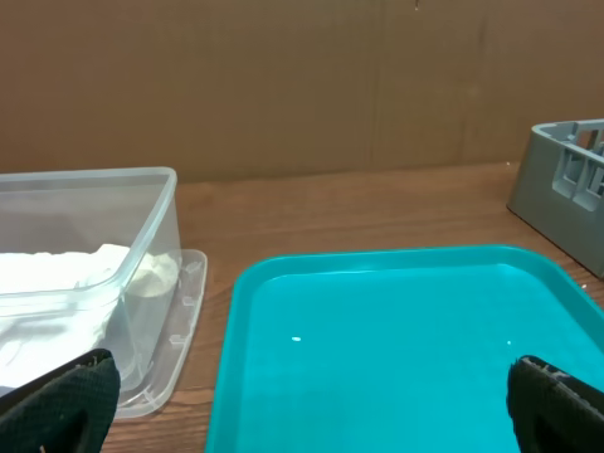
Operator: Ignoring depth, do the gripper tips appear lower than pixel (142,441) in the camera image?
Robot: no
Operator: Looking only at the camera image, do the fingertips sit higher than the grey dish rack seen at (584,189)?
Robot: no
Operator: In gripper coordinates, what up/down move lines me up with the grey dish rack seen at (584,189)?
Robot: down by 74 mm
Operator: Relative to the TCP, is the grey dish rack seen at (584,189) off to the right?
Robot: yes
